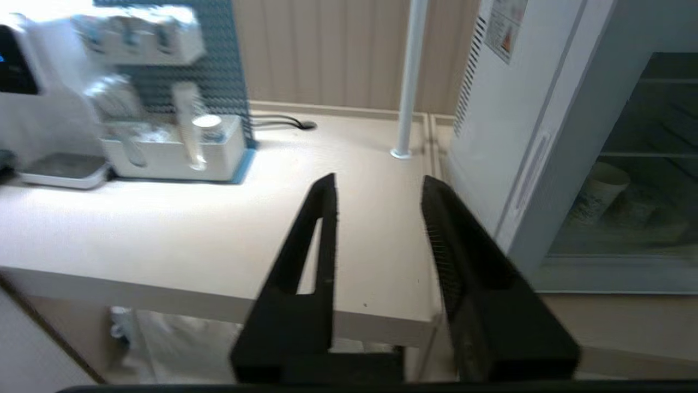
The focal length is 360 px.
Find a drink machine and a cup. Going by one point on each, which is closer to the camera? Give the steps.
Drink machine: at (32, 108), depth ≈ 78.6 cm
Cup: at (600, 190), depth ≈ 60.2 cm
Depths: 60.2 < 78.6
Closer to the camera: cup
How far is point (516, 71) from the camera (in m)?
0.498
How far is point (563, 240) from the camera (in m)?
0.608
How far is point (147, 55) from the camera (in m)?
0.712
